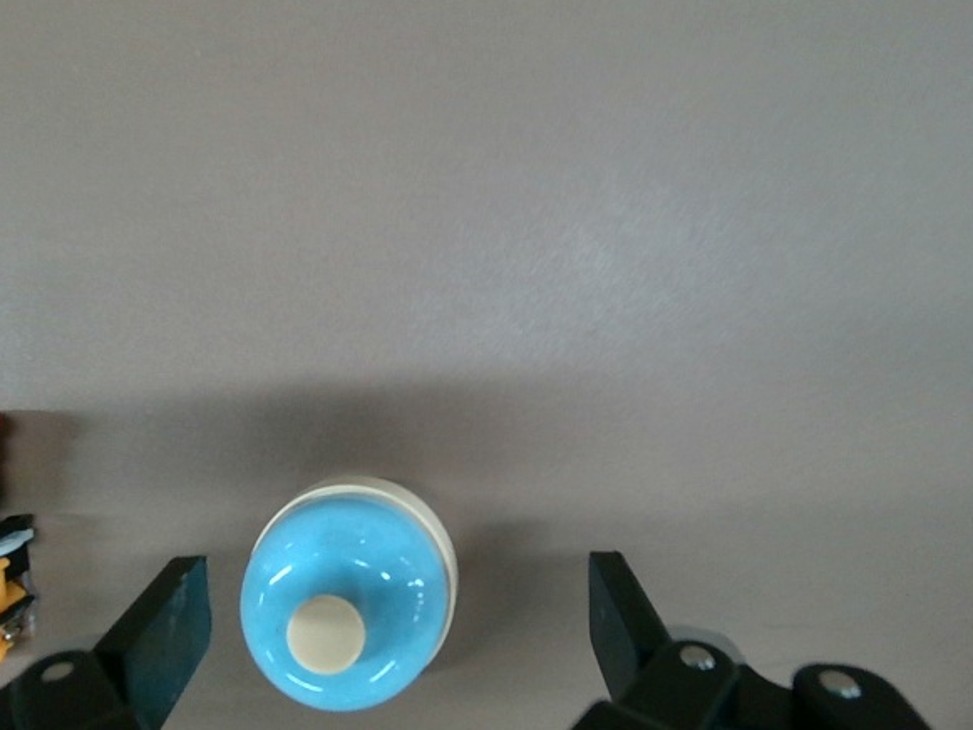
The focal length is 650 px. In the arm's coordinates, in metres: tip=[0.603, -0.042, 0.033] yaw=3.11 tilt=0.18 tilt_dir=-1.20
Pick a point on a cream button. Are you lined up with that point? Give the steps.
Cream button: at (350, 616)
Going straight down, the gripper lands at: (403, 552)
Gap right in the picture ≈ -0.012 m
Gap up in the picture ≈ -0.012 m
Picture right, in the arm's axes = (cos(yaw), sin(yaw)) = (cos(3.11), sin(3.11)) = (-1.000, 0.032)
Picture up, in the arm's axes = (-sin(yaw), cos(yaw)) = (-0.032, -1.000)
Move = gap right × picture right + gap up × picture up = -0.012 × (-1.000, 0.032) + (-0.012) × (-0.032, -1.000) = (0.012, 0.012) m
Target = tip + move = (0.603, -0.042) + (0.012, 0.012) = (0.615, -0.030) m
Length of the move = √(0.012² + 0.012²) = 0.017 m
Lined up (within 0.02 m)? 0.017 < 0.02, so yes
